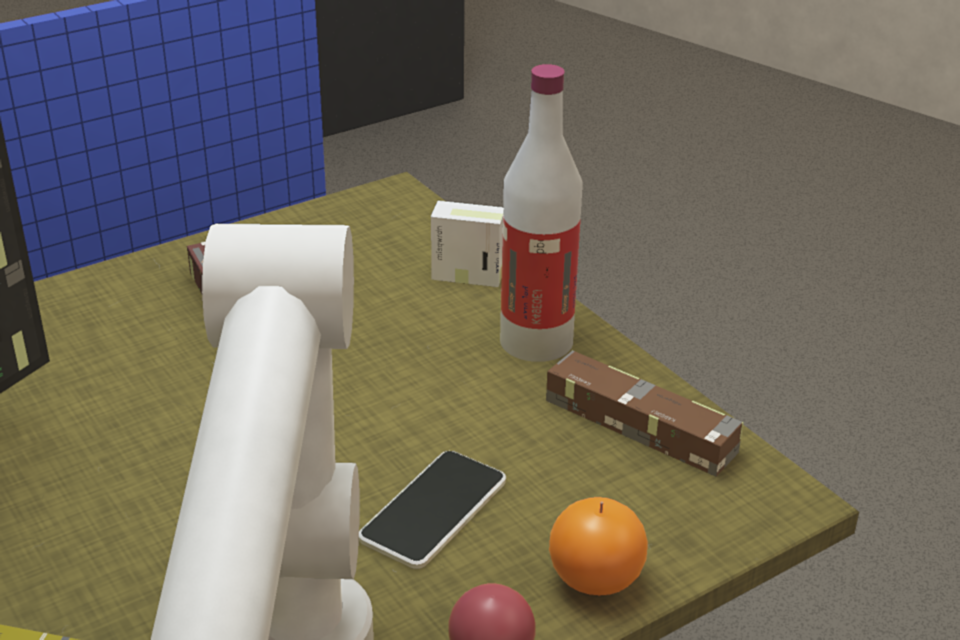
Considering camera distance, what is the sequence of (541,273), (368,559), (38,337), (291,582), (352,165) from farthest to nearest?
(352,165), (541,273), (38,337), (368,559), (291,582)

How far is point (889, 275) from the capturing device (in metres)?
2.708

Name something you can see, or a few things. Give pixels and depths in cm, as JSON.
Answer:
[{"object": "box", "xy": [467, 243], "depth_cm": 147.0}]

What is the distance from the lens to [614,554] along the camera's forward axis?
1.064 m

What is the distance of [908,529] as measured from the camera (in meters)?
2.091

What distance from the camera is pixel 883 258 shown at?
276.3 centimetres

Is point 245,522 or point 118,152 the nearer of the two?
point 245,522

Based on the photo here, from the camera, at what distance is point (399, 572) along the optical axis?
3.695 feet

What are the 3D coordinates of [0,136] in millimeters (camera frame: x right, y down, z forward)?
(-395, -151, 1115)

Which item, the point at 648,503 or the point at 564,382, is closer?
the point at 648,503

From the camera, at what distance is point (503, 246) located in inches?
52.63

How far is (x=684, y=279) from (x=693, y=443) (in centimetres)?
148.5

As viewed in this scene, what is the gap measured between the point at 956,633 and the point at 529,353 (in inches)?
36.22

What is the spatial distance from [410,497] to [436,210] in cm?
39.1

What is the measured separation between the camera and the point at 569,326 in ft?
4.511

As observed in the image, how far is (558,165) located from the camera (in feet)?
4.172

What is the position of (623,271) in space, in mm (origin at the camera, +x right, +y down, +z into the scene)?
(287, -97, 2709)

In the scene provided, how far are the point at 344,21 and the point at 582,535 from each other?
2.205 meters
